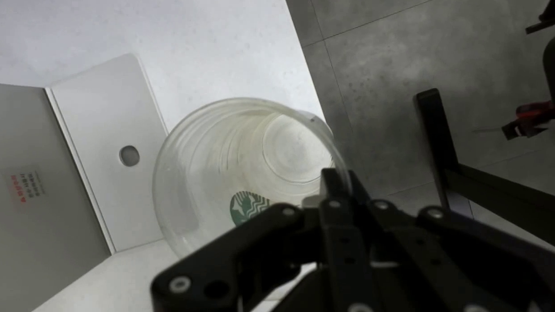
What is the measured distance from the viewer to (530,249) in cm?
10.2

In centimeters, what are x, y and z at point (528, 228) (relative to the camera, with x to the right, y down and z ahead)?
(52.4, 15.1, 68.4)

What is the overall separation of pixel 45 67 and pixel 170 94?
0.132m

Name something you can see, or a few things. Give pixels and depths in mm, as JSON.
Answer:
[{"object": "drip tray", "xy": [99, 118], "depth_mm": 315}]

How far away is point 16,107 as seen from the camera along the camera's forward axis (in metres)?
0.277

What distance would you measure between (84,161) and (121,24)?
0.454ft

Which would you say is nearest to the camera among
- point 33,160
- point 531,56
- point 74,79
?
point 33,160

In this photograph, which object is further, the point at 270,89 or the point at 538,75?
the point at 538,75

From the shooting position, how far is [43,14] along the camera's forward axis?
12.99 inches

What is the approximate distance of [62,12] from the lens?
328mm

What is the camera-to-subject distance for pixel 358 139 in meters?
1.173

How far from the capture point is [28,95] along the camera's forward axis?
29.5 cm

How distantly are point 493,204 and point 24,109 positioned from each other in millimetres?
944

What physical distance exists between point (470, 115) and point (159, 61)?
112.1 cm

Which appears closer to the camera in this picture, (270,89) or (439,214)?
(439,214)

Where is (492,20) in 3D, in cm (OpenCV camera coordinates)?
(71.1, -44.9, 108.0)

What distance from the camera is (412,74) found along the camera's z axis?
1.129 metres

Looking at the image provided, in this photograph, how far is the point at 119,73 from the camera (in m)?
0.308
